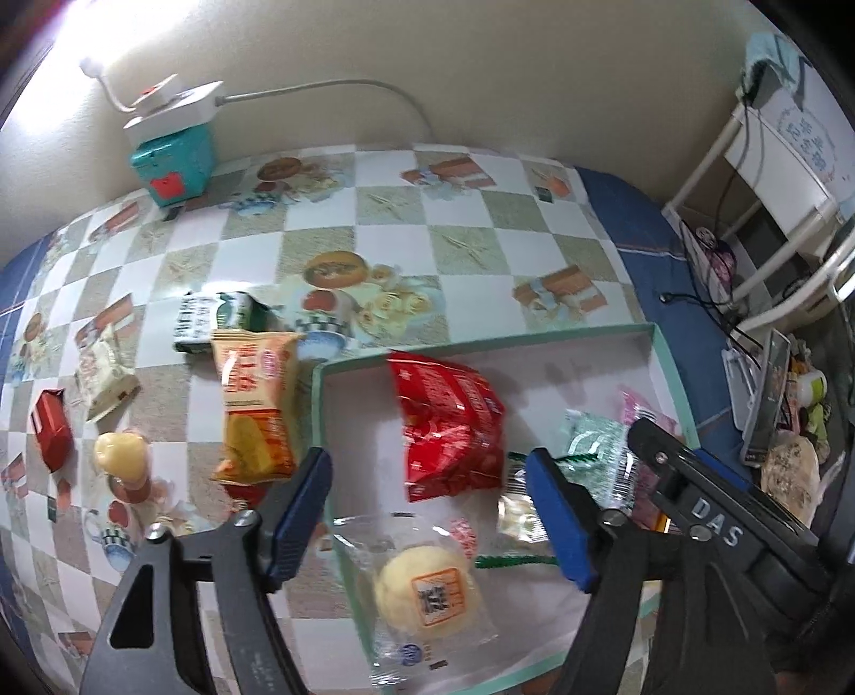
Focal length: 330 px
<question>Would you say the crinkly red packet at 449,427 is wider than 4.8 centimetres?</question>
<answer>yes</answer>
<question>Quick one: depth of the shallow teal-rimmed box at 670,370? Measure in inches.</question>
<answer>about 9 inches</answer>
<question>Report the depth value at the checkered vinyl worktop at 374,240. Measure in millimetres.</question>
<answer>about 268 millimetres</answer>
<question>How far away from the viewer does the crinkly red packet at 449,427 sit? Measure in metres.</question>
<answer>about 0.18 metres</answer>
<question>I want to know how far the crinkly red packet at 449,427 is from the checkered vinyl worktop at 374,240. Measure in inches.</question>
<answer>about 7 inches</answer>
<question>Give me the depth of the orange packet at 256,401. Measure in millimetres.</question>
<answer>about 166 millimetres</answer>
